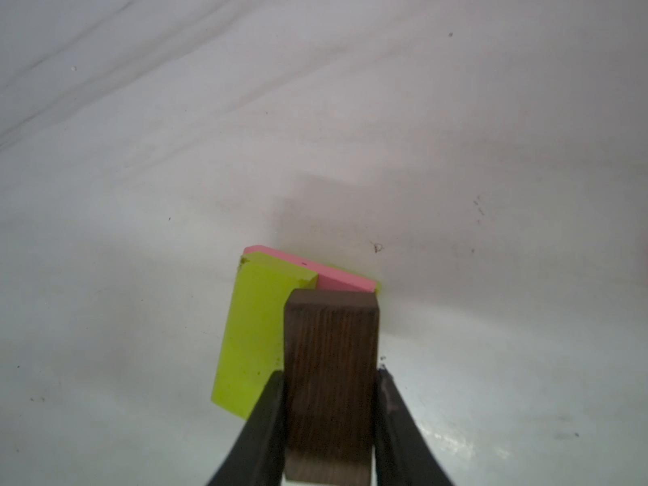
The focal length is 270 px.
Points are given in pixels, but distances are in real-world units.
Prompt: Can you measure pixel <37, 172> to pixel <447, 271>? A rough figure will do.
Response: About 29 cm.

Prompt: i need the depth for pixel <37, 172>
A rough figure will do.
Response: About 20 cm.

Prompt: Estimate the true distance between pixel <38, 83> and pixel <599, 467>. A rough figure will do.
Response: About 39 cm.

Prompt: From this vantage point, how far off is pixel <447, 271>? A rough figure will do.
Response: About 13 cm.

Prompt: Tell me which of pixel <203, 383> and pixel <301, 419> is more distant from the lens.
Response: Pixel <203, 383>.

Prompt: Is pixel <599, 467> or pixel <103, 351> the nearer one?
Response: Pixel <599, 467>.

Prompt: So how far away from us is pixel <38, 83> in this picture? A rough figure will do.
Response: About 20 cm.

